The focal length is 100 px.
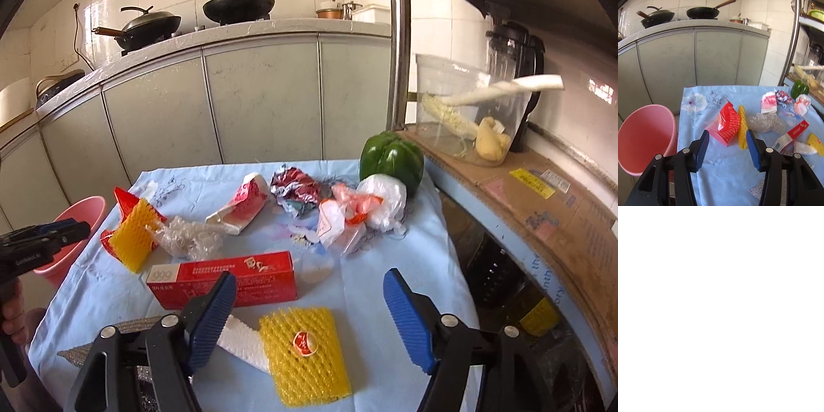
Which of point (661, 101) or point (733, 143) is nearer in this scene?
point (733, 143)

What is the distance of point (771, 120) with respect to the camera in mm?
198

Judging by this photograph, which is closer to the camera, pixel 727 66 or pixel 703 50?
pixel 703 50

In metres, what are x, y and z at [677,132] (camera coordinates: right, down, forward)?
(-0.099, 0.065, 0.198)

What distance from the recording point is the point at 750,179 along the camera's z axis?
0.131 m

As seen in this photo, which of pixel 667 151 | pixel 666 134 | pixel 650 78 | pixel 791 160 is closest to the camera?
pixel 791 160

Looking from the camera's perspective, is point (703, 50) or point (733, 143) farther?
point (703, 50)

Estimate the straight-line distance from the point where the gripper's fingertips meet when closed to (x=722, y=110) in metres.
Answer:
0.069

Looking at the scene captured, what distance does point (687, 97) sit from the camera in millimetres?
297

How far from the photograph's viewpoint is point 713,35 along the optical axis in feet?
1.894

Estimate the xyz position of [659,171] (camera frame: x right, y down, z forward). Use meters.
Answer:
(-0.047, 0.048, 0.047)

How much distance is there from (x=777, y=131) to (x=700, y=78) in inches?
26.87

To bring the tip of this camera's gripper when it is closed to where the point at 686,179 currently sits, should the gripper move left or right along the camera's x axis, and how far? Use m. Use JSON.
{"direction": "left", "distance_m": 0.033}

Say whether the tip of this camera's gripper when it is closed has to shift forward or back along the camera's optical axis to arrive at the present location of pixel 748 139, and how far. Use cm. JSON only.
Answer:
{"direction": "back", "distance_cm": 2.4}

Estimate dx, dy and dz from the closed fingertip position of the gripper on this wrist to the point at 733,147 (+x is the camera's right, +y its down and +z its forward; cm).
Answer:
(1.5, 5.1, 5.8)

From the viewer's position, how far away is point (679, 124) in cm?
21.4

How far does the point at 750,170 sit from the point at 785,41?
104.3 centimetres

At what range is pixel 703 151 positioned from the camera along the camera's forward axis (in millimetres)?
88

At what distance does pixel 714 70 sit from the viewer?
2.529 feet

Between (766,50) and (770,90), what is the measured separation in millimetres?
818

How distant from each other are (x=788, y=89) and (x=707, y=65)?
1.923ft

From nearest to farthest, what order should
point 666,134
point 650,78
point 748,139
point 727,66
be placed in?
1. point 748,139
2. point 666,134
3. point 650,78
4. point 727,66

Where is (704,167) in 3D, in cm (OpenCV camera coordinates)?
(-3.3, 11.7, 14.8)

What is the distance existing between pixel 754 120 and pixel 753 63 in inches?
34.82

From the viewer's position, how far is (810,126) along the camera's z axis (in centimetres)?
22.3

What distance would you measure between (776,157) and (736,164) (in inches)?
4.85

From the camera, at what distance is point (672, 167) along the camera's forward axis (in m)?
0.062
